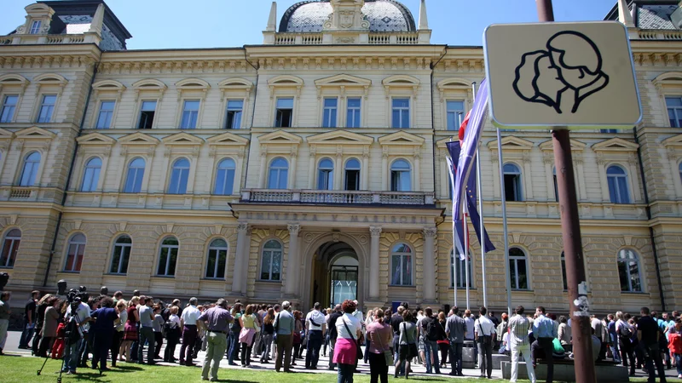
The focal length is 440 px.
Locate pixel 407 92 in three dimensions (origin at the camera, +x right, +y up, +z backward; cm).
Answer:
(409, 614, -2691)

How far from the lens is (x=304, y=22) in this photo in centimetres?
3048

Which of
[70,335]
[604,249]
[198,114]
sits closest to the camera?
[70,335]

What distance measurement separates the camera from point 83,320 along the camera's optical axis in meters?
10.4

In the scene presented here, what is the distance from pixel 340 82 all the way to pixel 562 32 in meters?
24.3

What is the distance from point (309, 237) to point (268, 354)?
1004 cm

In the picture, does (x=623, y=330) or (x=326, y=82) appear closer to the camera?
(x=623, y=330)

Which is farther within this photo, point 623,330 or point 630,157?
point 630,157

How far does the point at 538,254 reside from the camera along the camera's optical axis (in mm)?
23688

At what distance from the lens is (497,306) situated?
22.9 metres

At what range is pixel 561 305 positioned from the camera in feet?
74.3

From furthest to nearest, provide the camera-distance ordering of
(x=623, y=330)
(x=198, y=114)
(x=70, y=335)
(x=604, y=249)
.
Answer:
(x=198, y=114) → (x=604, y=249) → (x=623, y=330) → (x=70, y=335)

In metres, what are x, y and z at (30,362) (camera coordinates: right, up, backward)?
(-8.07, -4.46, -11.30)

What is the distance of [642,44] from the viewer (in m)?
25.2

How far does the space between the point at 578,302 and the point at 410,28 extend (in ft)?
96.2

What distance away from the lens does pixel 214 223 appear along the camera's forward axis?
84.2 feet

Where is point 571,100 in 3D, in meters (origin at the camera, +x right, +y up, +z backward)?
(1.80, 0.71, -3.39)

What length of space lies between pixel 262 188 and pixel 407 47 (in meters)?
12.3

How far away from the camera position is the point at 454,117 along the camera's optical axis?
26.7 m

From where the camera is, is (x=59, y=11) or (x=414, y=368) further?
(x=59, y=11)

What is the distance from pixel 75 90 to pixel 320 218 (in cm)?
1865

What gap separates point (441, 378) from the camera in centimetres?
1196

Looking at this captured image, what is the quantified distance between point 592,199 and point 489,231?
6.01 meters
